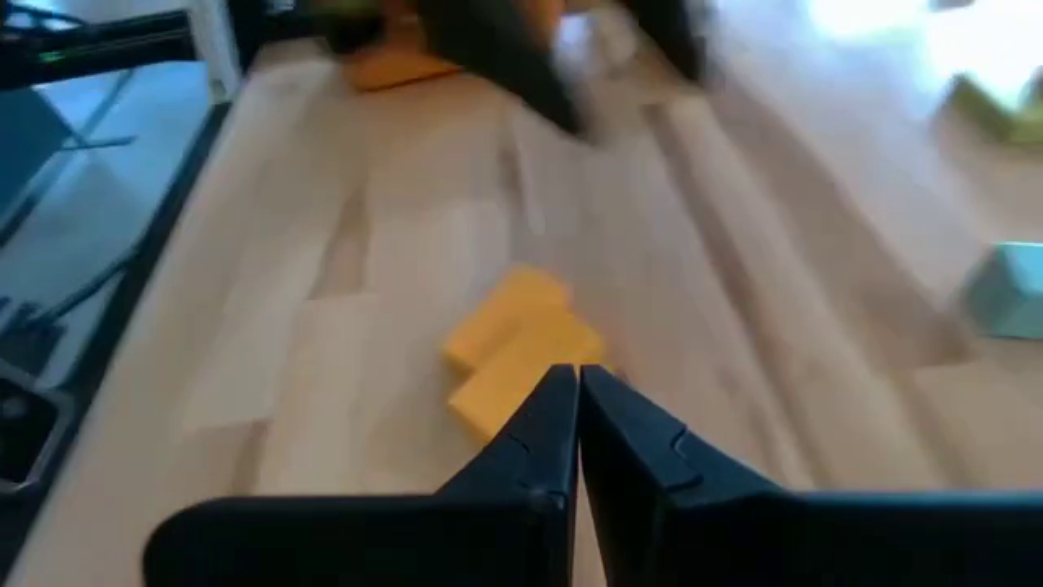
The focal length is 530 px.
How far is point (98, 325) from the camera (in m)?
0.29
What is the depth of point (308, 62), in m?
0.47
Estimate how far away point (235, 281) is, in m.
0.30
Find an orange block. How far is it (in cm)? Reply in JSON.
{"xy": [556, 339], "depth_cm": 21.4}
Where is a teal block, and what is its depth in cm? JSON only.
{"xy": [1004, 286], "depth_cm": 21.3}
